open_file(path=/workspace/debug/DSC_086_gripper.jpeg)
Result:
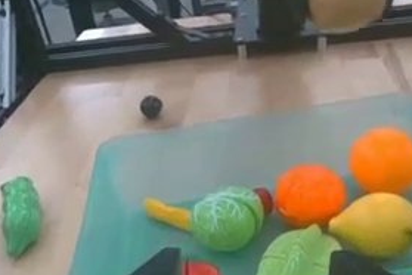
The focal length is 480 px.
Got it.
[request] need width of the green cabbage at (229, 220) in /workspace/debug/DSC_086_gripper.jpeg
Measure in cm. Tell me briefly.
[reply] 5.2 cm, roughly.
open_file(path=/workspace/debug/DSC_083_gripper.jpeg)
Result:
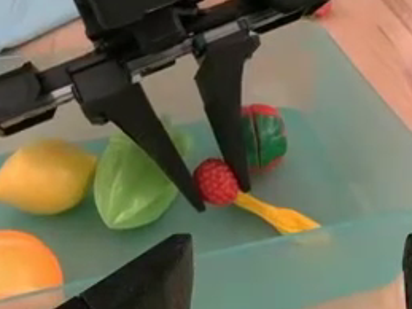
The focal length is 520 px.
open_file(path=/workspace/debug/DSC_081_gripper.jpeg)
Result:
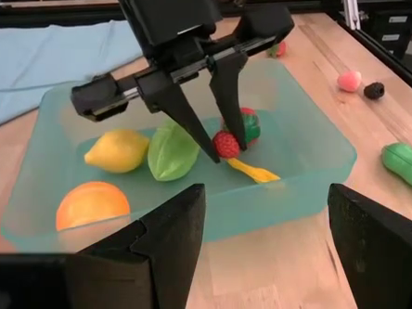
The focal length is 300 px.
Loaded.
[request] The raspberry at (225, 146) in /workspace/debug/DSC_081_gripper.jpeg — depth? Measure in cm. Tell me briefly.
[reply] The depth is 25.0 cm.
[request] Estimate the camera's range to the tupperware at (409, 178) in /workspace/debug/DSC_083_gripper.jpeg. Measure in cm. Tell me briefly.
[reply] That's 27.8 cm.
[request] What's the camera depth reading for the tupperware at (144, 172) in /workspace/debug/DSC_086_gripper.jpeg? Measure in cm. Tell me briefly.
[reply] 39.5 cm.
